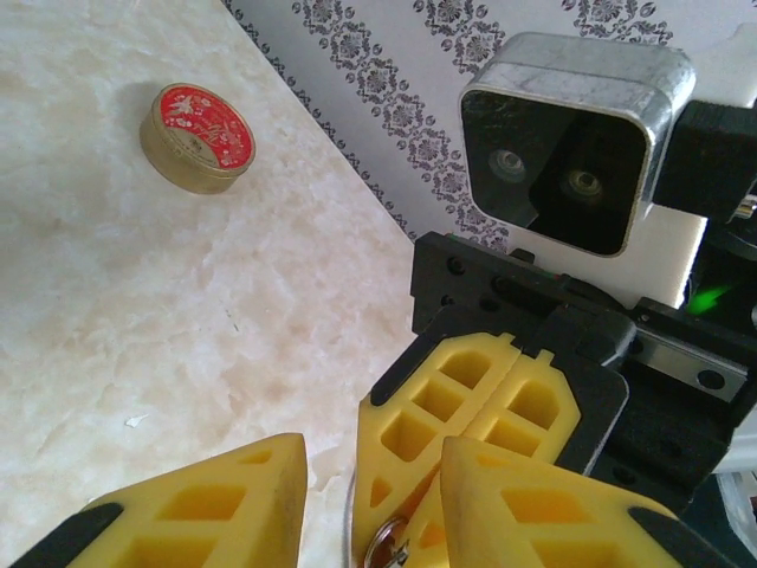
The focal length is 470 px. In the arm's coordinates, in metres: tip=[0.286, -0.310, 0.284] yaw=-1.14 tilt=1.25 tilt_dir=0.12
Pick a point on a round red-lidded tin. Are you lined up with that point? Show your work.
Round red-lidded tin: at (195, 139)
Where the gripper would land if it went straight down: below the picture
Error right in the picture ≈ -0.019 m
Error up in the picture ≈ 0.330 m
Picture right, in the arm's axes = (cos(yaw), sin(yaw)) = (cos(-1.14), sin(-1.14)) = (0.418, -0.909)
Picture up, in the arm's axes = (-sin(yaw), cos(yaw)) = (0.909, 0.418)
Move = error right · picture right + error up · picture up = -0.019 · (0.418, -0.909) + 0.330 · (0.909, 0.418) = (0.292, 0.155) m
Goal = tip + move = (0.286, -0.310) + (0.292, 0.155) = (0.578, -0.155) m
Length of the move = √(0.292² + 0.155²) = 0.331 m
Lined up (within 0.02 m)? 0.331 ≥ 0.02, so no
